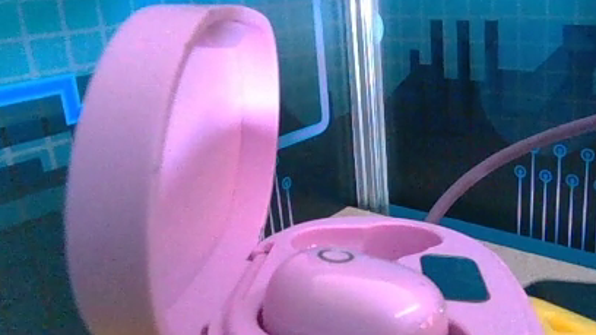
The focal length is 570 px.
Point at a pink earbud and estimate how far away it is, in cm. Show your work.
Pixel: (342, 300)
Opposite edges: (269, 281), (447, 333)
Span in pixels = sqrt((447 - 269)^2 + (333 - 281)^2) = 185 px
Physical span: about 2.0 cm
Depth = focal length * physical span / span in pixels = 570 * 2.0 / 185 = 6.2 cm
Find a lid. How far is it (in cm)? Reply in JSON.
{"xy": [167, 84], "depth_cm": 4.8}
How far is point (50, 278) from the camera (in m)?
0.57
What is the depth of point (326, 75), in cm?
85.8
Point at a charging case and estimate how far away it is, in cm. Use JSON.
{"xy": [205, 274], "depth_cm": 7.5}
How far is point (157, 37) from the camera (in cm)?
5.2
